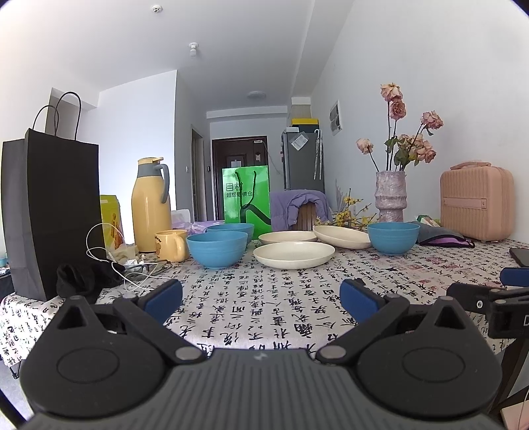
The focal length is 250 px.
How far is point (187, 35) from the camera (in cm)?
203.6
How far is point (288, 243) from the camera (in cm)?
65.3
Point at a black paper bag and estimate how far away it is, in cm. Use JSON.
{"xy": [50, 218], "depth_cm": 33.6}
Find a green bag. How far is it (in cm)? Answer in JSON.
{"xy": [246, 198], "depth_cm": 87.8}
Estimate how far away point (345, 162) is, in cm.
243.2
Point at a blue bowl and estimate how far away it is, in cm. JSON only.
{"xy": [217, 248], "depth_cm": 50.2}
